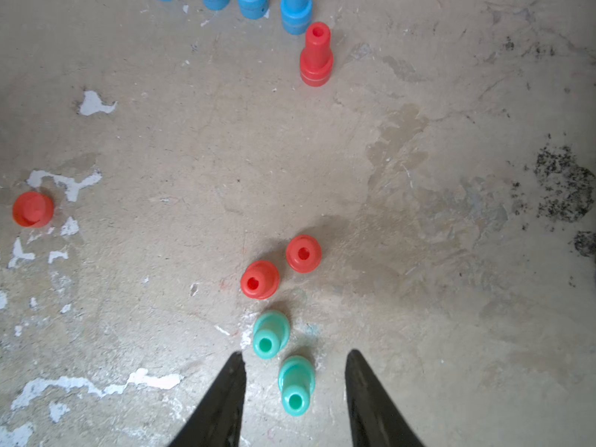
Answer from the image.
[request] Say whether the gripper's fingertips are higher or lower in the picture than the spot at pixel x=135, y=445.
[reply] Higher
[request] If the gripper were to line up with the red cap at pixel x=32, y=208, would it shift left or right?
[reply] Left
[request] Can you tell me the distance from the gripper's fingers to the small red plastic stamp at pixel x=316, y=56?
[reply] 18.6 cm
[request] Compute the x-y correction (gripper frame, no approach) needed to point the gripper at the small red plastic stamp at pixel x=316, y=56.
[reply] Right by 1.5 cm / up by 10.7 cm
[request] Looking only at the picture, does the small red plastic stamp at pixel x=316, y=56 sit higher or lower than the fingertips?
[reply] Higher
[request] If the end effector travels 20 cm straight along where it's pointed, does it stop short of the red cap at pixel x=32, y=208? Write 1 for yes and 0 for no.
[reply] 0
